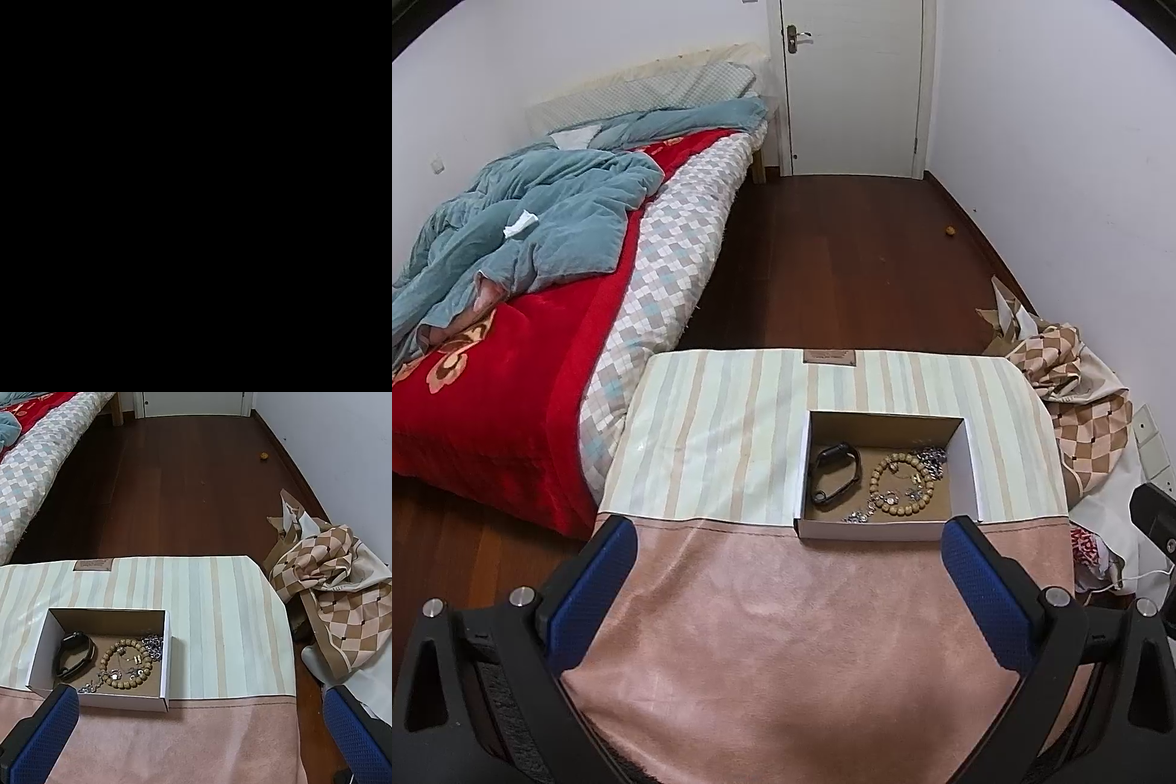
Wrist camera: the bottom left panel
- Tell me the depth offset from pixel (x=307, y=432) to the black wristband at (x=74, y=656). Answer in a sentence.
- That's about -34 in.
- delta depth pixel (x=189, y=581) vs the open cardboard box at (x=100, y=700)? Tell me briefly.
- Roughly 7 in.
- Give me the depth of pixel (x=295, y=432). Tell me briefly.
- Estimated at 56 in.
